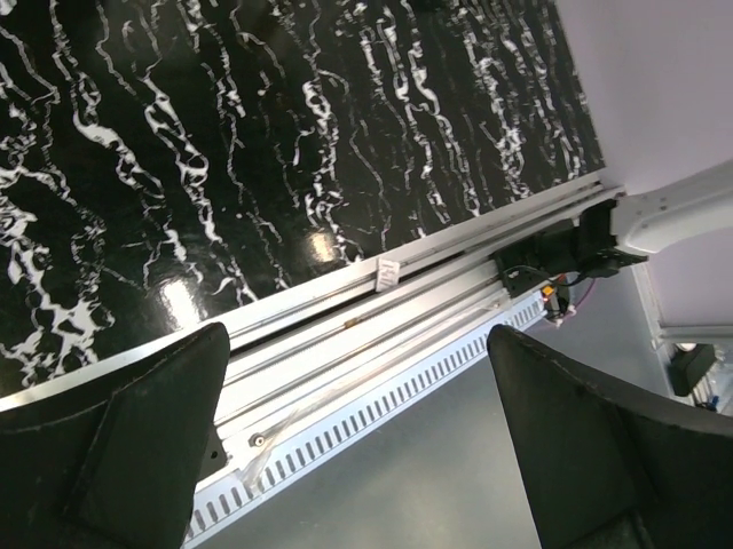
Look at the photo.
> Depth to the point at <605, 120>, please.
About 80.9 cm from the camera.
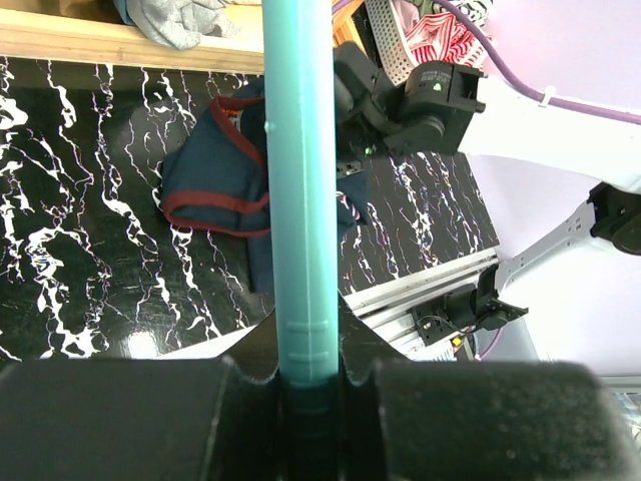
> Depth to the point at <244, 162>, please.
About 51.0 cm from the camera.
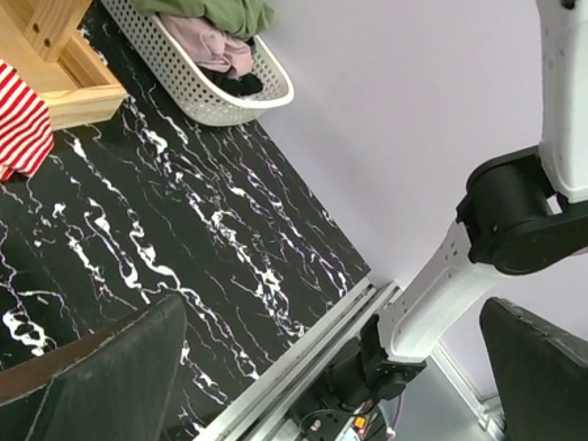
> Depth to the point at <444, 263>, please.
About 49.8 cm from the camera.
